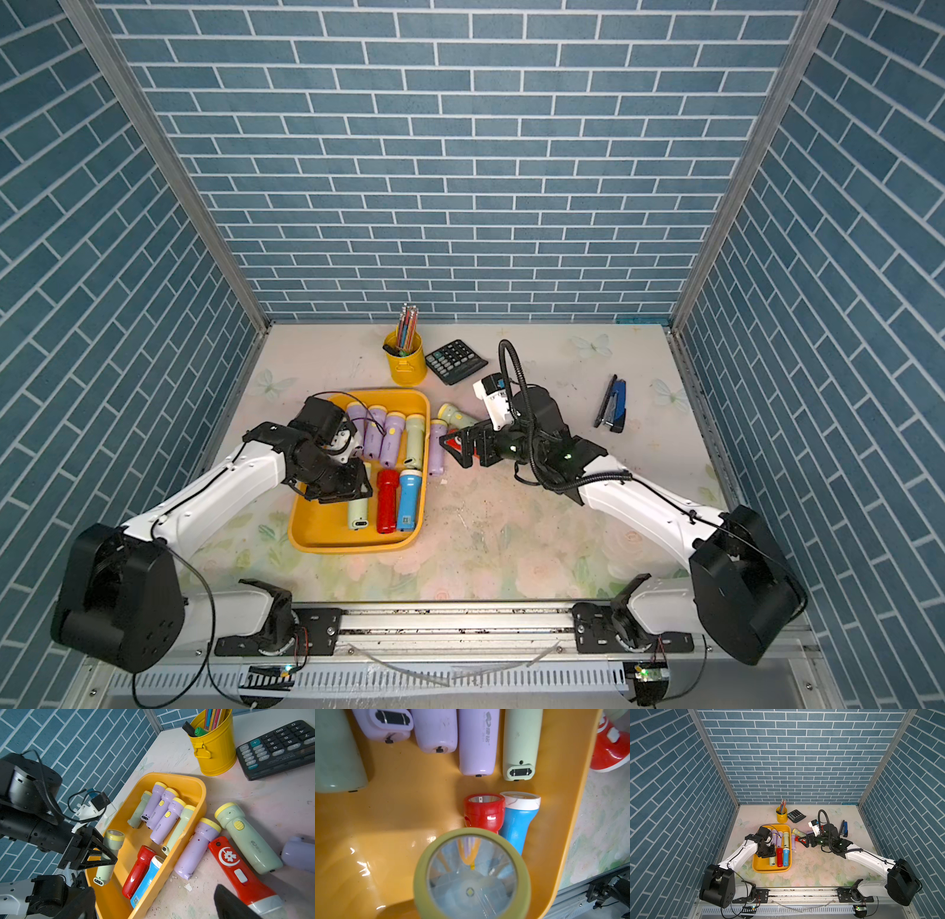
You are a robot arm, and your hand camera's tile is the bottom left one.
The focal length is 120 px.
- In the approach direction, what's the distance between the fingertips and the gripped pale green flashlight located at (104, 871), in centimetres?
= 12.5
- Please say if the gripped pale green flashlight located at (104, 871) is on the left or right of the tool.
= left
